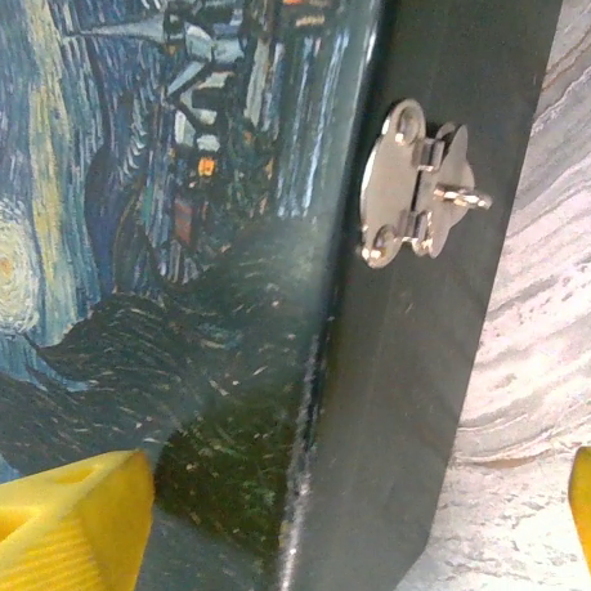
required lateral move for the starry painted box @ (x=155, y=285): Left
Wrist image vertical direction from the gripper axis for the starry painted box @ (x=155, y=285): Up
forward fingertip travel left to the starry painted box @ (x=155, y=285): 1 cm
